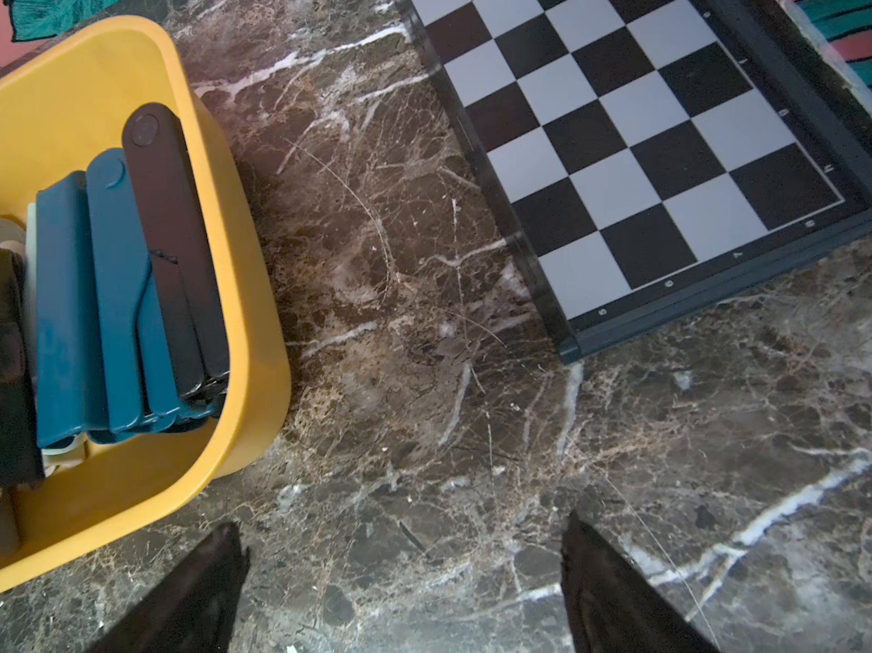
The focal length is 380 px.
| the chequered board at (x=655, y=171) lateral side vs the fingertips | right |
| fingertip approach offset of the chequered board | 11.3cm |
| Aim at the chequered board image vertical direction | up |
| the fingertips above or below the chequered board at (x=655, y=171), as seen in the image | below |
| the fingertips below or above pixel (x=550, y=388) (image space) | below |
